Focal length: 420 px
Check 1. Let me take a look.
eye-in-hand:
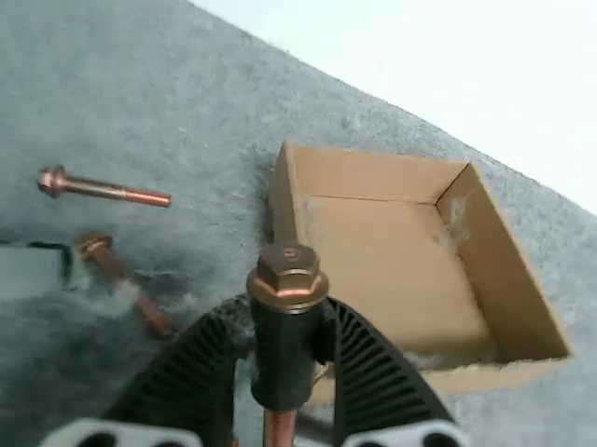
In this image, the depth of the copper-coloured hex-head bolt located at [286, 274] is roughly 10.7 cm.
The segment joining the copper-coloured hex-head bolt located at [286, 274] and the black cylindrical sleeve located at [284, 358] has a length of 2.4 cm.
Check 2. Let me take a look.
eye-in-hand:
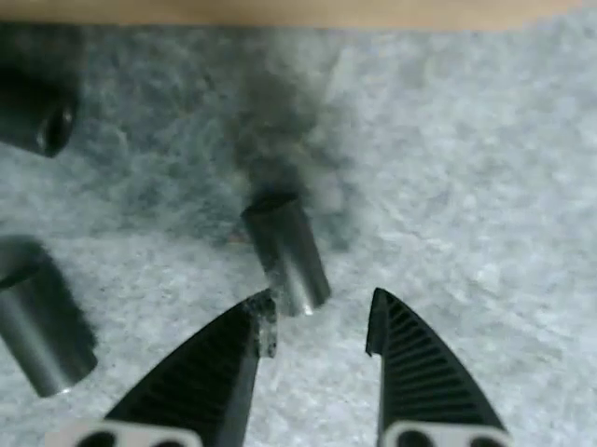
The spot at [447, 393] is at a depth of 8.6 cm.
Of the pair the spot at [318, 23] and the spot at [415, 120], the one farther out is the spot at [415, 120].
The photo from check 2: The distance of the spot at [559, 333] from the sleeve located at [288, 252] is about 11.7 cm.
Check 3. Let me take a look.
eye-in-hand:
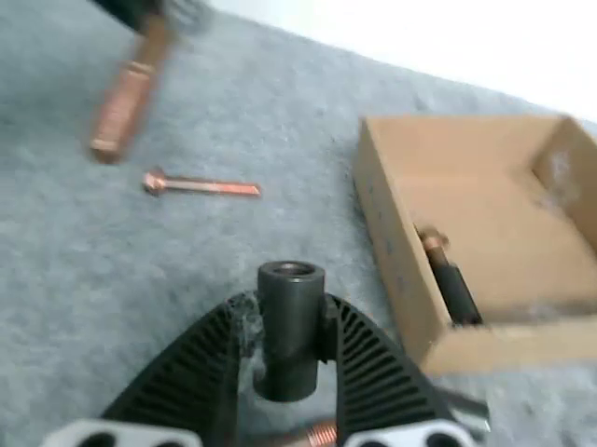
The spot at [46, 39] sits 41.9 cm from the camera.
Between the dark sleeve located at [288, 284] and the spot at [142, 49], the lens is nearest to the dark sleeve located at [288, 284].
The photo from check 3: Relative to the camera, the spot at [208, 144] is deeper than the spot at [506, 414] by 12.3 cm.
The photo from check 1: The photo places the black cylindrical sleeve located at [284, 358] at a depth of 11.3 cm.
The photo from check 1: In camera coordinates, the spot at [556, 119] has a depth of 39.6 cm.
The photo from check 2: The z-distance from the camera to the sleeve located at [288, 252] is 12.2 cm.
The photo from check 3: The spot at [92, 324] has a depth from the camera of 21.3 cm.
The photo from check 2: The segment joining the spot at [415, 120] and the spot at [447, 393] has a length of 8.3 cm.
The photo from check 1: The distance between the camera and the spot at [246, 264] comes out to 27.0 cm.
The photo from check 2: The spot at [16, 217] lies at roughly 11.9 cm from the camera.
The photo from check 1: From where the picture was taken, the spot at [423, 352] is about 26.6 cm away.
